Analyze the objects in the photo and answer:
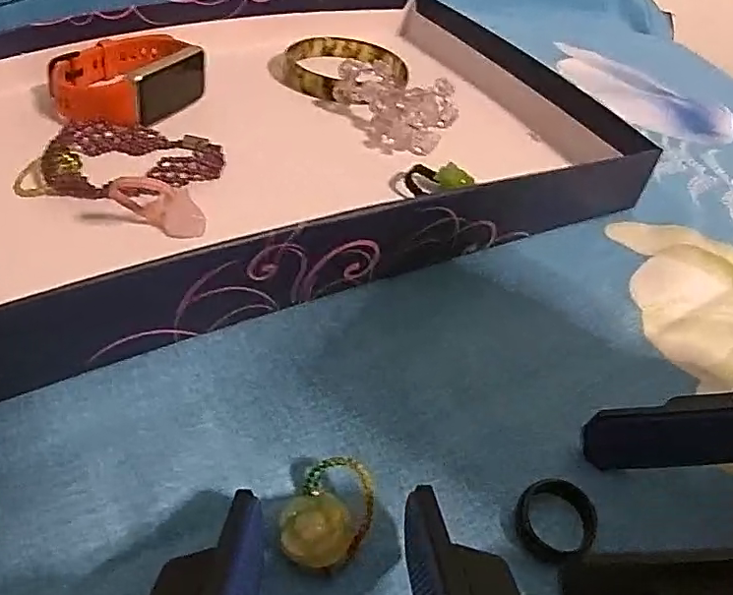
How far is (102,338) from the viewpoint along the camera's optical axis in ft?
0.450

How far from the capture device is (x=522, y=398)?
0.538 feet

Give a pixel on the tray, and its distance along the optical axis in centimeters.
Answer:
(229, 319), 15.9 centimeters

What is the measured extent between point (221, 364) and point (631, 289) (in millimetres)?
148

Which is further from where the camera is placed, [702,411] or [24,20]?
[24,20]

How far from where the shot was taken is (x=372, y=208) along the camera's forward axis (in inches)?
6.31

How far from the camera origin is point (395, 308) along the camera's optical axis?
0.179 meters

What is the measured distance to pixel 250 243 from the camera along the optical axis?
143 millimetres

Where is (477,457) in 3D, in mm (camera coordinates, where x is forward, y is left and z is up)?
(148, -28, -40)

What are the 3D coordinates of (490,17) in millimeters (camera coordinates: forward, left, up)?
(421, -96, 214)

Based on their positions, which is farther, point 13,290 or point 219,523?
point 13,290

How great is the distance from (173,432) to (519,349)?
0.102 metres

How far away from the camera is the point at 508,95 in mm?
297

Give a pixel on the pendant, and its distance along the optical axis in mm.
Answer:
(317, 536), 118 mm

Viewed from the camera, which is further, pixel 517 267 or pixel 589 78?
pixel 589 78

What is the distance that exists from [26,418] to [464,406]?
0.370 ft

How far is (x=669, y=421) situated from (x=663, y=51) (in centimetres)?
48.0

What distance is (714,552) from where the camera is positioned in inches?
3.90

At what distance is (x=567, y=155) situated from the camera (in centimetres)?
27.3
